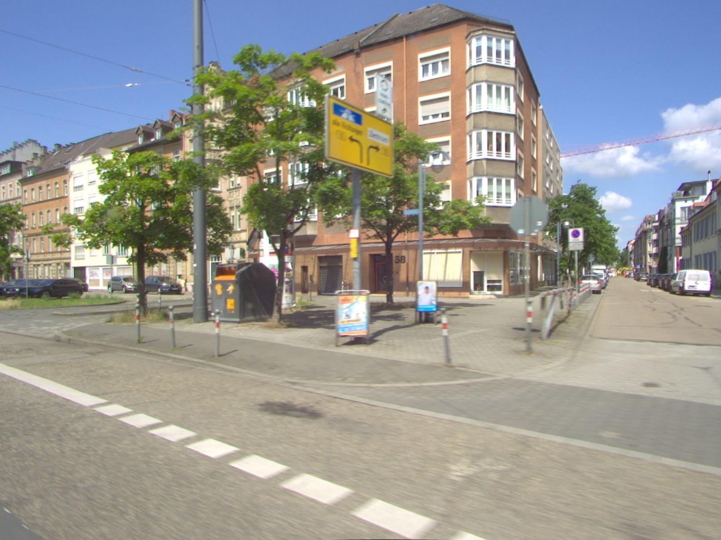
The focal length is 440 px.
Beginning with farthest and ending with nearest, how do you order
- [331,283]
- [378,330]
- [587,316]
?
1. [331,283]
2. [587,316]
3. [378,330]

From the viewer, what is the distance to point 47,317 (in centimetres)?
1917

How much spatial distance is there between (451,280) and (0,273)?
2982 inches

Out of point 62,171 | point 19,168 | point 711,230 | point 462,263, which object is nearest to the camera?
point 462,263

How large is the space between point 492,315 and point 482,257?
39.5ft

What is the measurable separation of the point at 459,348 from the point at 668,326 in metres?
7.28

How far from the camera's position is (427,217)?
614 inches

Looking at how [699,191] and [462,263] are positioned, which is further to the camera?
[699,191]

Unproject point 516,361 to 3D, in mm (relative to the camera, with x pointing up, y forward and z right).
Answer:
(-1582, 7814, 2821)

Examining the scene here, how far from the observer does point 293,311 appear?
675 inches

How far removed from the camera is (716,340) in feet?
31.6

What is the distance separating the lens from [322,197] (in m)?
11.6

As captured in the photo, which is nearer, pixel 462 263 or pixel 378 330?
pixel 378 330

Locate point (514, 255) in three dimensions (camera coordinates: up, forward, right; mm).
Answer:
(916, 29414, 10438)

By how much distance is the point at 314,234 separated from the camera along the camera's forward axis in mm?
33149

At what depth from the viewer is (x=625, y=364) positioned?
293 inches

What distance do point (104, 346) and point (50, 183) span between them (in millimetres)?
62950

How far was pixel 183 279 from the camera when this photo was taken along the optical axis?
4482 cm

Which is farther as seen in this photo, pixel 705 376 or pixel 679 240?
pixel 679 240

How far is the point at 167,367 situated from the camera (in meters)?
8.26

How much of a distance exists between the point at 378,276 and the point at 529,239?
77.3 ft

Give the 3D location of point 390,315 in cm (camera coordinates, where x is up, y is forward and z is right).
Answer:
(-160, 1604, 109)

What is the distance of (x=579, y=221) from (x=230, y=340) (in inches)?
1204
